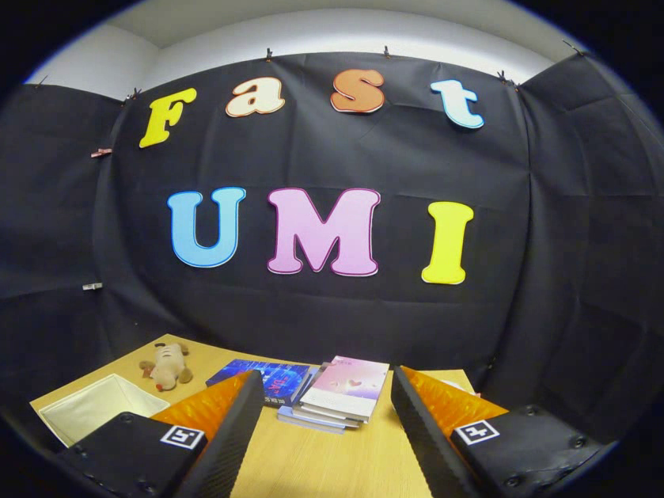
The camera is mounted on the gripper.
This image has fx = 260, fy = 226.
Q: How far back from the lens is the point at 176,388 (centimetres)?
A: The camera is 53.7 cm from the point at 176,388.
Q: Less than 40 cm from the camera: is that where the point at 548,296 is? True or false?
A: false
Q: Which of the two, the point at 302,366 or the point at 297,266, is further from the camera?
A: The point at 297,266 is further.
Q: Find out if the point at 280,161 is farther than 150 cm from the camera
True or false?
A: false
